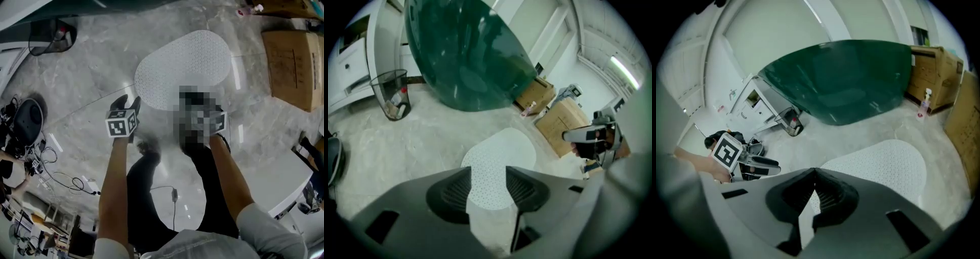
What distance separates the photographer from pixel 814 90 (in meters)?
0.398

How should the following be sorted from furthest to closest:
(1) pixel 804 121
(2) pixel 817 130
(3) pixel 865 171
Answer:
1. (1) pixel 804 121
2. (2) pixel 817 130
3. (3) pixel 865 171

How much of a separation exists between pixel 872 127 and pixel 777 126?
1.329m

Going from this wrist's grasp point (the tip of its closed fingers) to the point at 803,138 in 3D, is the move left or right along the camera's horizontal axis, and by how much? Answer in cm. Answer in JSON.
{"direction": "left", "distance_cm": 11.9}

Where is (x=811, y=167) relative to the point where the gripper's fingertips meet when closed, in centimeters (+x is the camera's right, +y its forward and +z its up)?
(-3.0, 36.6, -19.2)

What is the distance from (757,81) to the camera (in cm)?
56.2

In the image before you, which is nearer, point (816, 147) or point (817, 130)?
point (816, 147)

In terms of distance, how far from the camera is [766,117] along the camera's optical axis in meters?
0.812

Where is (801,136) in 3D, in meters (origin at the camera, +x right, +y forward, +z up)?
(-0.164, 0.760, -0.065)

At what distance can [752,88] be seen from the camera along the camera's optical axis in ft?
1.871

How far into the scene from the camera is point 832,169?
0.407 m

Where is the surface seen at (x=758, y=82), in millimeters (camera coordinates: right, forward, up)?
(-582, 567, 469)

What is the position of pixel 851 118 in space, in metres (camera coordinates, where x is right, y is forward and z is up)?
(0.265, 0.559, 0.083)

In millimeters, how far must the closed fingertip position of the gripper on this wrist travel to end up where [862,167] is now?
368

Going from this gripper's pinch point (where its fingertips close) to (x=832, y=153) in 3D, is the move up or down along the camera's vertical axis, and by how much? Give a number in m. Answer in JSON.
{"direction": "down", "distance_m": 0.099}

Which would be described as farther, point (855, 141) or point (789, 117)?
point (789, 117)

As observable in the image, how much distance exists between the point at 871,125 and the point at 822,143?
39.6 cm

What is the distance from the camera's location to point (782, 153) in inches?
27.08

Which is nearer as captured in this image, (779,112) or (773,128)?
(779,112)

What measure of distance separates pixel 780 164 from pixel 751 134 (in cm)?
106.5

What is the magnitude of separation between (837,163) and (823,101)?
385 millimetres

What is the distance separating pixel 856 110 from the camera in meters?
0.487

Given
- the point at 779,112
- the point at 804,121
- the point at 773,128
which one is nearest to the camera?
the point at 779,112

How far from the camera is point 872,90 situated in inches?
14.49

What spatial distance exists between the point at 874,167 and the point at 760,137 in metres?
1.657

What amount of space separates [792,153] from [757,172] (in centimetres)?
50.0

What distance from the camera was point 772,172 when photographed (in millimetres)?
192
